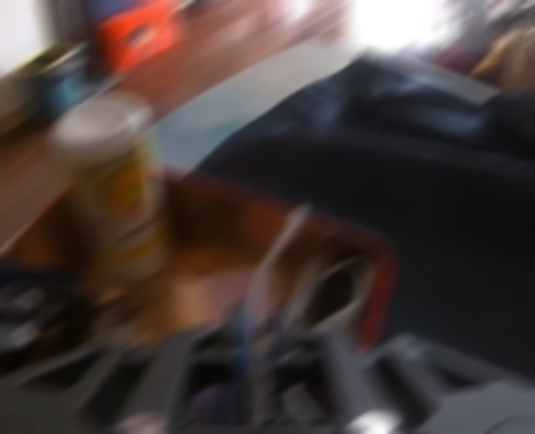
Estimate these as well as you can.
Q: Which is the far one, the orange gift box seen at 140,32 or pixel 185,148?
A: Given the orange gift box seen at 140,32 and pixel 185,148, the farther one from the lens is the orange gift box seen at 140,32.
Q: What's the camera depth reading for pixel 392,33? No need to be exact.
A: The z-distance from the camera to pixel 392,33 is 268 cm.
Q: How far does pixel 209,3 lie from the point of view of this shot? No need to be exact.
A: Seen from the camera, pixel 209,3 lies at a depth of 280 cm.
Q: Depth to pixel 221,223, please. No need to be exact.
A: Measured from the camera, pixel 221,223 is 24 cm away.
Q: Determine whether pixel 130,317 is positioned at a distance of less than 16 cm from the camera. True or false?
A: false
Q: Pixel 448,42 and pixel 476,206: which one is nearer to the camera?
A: Between pixel 448,42 and pixel 476,206, the one closer to the camera is pixel 476,206.
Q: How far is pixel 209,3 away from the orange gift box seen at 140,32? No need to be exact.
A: The distance from pixel 209,3 to the orange gift box seen at 140,32 is 112 cm.
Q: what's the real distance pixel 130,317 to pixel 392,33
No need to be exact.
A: Pixel 392,33 lies at a distance from pixel 130,317 of about 304 cm.
